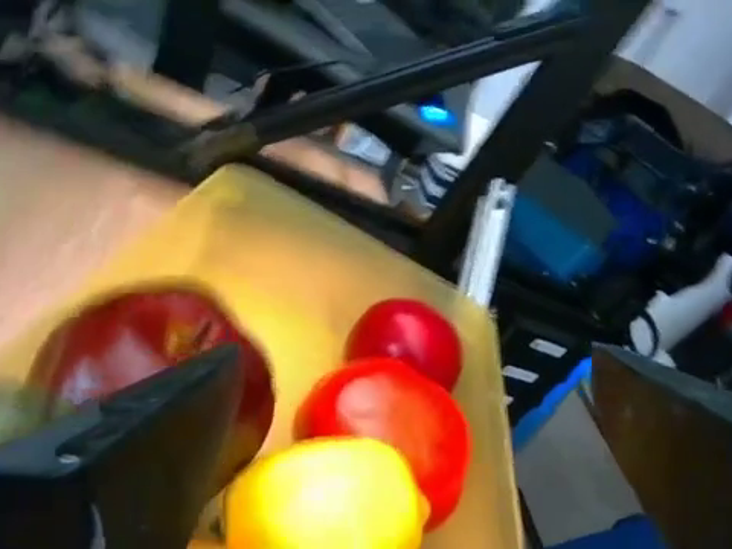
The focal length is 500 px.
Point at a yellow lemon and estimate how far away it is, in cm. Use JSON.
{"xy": [327, 496], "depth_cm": 14.9}
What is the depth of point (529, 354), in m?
0.517
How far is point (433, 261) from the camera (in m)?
0.427
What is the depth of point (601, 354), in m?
0.103
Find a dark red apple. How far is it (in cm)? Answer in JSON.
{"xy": [145, 349], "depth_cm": 14.3}
